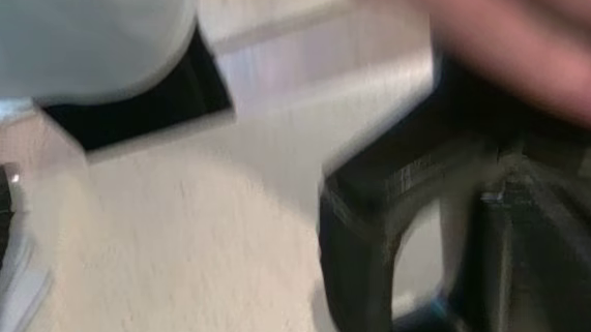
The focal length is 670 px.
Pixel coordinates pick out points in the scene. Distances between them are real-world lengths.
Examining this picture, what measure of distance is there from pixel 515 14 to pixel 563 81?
0.066 ft

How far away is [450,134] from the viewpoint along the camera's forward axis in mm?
207

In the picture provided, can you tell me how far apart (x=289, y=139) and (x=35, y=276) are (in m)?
0.208

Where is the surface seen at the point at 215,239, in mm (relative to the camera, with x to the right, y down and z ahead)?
(-54, 49, 442)

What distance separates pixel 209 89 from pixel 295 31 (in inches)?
47.71

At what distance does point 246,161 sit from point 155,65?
0.621 ft

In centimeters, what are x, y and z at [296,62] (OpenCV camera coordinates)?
(-0.5, -26.9, 179.4)

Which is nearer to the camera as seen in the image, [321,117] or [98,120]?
[321,117]

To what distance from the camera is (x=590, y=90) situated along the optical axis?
17.7 centimetres

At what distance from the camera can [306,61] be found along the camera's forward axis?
70.24 inches

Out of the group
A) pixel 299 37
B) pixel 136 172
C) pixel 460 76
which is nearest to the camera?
pixel 460 76

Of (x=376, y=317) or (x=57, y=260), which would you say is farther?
(x=57, y=260)

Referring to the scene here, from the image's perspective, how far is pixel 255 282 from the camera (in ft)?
1.355

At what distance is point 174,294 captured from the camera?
422 millimetres

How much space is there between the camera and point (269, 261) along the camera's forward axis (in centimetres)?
42.1

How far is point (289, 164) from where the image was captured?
1.533 ft

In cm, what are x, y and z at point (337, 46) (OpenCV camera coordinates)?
(10.1, -30.8, 178.8)

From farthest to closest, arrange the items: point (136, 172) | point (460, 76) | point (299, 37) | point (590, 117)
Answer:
point (299, 37) > point (136, 172) > point (460, 76) > point (590, 117)

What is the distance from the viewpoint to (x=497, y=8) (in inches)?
6.97

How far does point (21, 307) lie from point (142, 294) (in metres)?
0.094

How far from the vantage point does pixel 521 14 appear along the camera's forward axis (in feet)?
0.581

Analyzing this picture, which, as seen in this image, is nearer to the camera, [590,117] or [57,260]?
[590,117]

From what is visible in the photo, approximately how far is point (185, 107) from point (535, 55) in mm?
528
